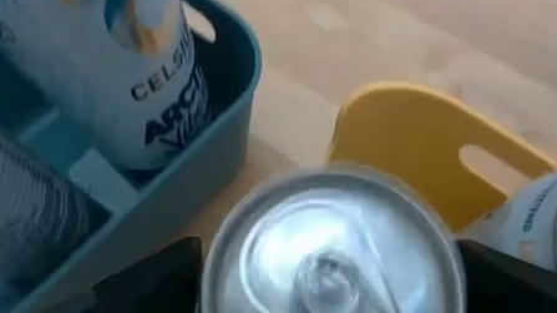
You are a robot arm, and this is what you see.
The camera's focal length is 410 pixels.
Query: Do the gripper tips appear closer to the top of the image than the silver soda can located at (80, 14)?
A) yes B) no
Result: B
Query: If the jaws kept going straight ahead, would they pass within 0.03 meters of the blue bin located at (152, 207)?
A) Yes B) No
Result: B
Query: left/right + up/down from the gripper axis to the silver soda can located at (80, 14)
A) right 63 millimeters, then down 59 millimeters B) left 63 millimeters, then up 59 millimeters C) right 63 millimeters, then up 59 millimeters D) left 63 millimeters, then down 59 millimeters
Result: B
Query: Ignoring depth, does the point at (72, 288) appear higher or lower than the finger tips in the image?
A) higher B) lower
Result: B
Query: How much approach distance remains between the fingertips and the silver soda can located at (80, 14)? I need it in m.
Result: 0.012 meters.
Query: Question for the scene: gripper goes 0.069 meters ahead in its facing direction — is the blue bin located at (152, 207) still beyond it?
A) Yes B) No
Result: B
